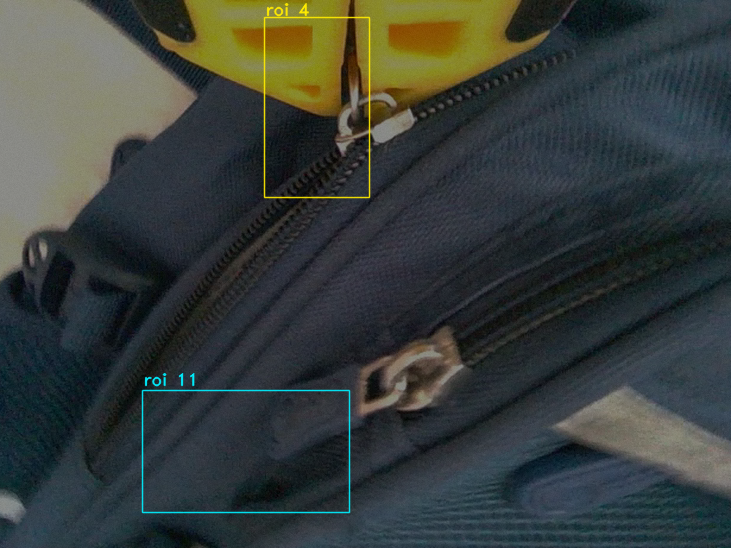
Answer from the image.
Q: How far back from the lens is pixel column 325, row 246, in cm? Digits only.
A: 9.6
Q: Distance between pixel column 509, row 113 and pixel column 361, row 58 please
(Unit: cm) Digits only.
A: 3.2
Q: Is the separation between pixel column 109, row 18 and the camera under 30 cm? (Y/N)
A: Y
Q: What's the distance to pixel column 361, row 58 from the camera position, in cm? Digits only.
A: 6.8
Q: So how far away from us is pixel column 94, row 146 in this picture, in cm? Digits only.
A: 16.6
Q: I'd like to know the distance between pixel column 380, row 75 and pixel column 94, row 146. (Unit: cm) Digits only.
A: 13.8
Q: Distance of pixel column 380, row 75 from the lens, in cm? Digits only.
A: 7.2
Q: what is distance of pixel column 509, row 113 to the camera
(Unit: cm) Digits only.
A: 8.6
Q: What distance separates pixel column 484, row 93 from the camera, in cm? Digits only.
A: 8.8
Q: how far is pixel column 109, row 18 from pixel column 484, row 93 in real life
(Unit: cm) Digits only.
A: 13.5
